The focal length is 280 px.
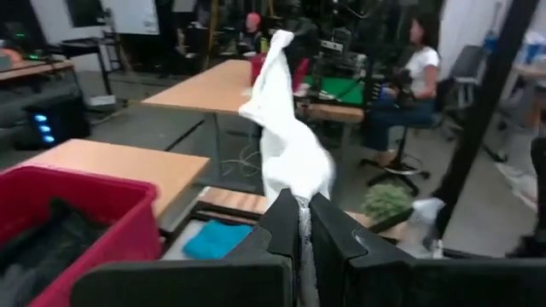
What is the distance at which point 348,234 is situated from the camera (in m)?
0.069

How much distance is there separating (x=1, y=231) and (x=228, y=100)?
160.0cm

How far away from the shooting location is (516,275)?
1.38 inches

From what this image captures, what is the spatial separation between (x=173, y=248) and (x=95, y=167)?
645 mm

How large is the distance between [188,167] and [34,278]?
69.2cm

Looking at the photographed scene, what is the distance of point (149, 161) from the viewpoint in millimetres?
1263

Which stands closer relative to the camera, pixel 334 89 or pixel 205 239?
pixel 205 239

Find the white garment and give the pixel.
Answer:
(294, 162)

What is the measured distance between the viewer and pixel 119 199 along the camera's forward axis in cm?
72.5

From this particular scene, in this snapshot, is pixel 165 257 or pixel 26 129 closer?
pixel 165 257

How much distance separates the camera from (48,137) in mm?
2648

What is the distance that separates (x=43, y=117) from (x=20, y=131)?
0.402 metres

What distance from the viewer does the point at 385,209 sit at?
30.30 inches

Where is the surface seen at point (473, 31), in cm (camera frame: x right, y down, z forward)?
(228.4, -143.7, 315.5)

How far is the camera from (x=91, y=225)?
749mm

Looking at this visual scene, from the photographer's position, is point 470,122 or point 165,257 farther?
point 165,257

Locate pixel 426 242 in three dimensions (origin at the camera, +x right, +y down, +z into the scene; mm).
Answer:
(352, 200, 636)

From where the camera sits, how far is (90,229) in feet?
2.414
